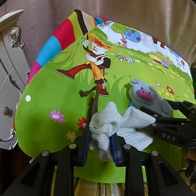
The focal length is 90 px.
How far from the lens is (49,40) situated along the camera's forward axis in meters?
0.145

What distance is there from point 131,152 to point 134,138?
0.056 meters

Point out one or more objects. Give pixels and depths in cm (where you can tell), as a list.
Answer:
- bright cartoon cloth (55,84): 14.8 cm
- pig (146,96): 16.5 cm
- beige backrest (146,18)
- grey herringbone drawstring bag (120,120): 9.5 cm

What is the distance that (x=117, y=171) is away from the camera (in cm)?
11.3

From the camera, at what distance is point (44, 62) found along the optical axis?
140 millimetres

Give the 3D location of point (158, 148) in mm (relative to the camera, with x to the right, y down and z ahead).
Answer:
(122, 99, 137)

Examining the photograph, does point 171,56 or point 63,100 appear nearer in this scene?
point 63,100

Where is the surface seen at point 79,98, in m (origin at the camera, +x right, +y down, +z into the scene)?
(-0.034, 0.000, 0.166)

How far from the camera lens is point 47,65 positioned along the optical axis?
0.476ft

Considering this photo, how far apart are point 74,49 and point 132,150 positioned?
235 mm

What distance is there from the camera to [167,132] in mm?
92

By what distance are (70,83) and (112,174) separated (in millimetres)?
176

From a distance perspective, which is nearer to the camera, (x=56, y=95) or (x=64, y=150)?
(x=64, y=150)

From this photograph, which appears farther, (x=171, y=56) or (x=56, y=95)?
(x=171, y=56)

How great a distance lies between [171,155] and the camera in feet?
0.422

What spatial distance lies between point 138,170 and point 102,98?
0.487ft

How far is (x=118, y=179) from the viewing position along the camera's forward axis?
105mm

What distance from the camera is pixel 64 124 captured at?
126 millimetres
